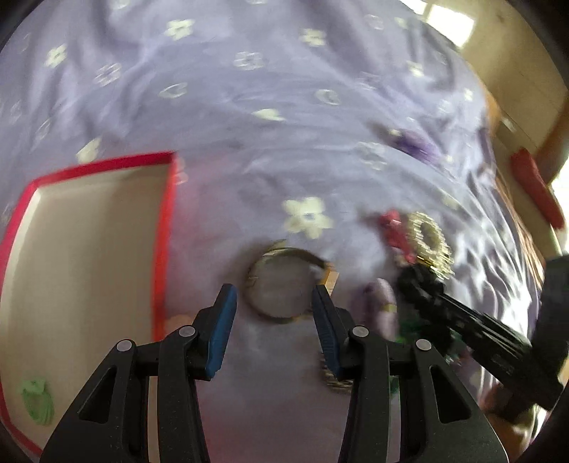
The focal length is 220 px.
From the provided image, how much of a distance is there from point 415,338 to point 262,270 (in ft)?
0.452

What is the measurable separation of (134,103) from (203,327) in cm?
31.3

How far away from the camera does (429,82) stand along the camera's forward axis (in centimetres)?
33.0

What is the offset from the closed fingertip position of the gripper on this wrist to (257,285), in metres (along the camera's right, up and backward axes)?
(-0.012, -0.002, -0.023)

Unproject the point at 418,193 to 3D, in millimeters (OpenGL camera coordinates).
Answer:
(193, 55, -245)

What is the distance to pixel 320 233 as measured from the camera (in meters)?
0.184

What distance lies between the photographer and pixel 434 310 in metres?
0.132

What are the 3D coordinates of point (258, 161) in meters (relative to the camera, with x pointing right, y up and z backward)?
(-0.016, 0.073, -0.211)

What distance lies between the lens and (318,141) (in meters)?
0.243

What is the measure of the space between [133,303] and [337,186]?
21.0 centimetres

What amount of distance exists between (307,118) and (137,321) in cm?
29.4

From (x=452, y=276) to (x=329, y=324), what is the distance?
21.4cm

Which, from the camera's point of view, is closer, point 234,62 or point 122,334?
point 122,334

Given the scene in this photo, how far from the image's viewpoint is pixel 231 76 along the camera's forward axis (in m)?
0.273

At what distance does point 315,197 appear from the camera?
7.96 inches

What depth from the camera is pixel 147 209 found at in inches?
6.54

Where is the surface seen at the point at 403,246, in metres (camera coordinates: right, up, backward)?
(0.126, -0.012, -0.188)

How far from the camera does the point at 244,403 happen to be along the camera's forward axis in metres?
0.107

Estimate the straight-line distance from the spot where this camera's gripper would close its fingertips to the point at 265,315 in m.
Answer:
0.025

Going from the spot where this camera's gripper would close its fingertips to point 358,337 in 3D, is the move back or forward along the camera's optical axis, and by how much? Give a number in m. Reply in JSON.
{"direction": "back", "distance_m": 0.058}

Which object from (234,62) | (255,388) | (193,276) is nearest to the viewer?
(255,388)

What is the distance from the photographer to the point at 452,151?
0.411 metres

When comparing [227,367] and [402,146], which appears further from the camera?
[402,146]

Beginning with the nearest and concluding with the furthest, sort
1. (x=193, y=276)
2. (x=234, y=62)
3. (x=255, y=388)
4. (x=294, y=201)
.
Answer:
(x=255, y=388), (x=193, y=276), (x=294, y=201), (x=234, y=62)

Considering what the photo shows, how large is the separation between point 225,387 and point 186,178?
178 millimetres

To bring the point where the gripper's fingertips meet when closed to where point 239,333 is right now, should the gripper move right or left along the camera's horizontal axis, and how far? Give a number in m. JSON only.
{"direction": "left", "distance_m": 0.022}

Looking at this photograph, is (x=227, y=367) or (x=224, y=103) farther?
(x=224, y=103)
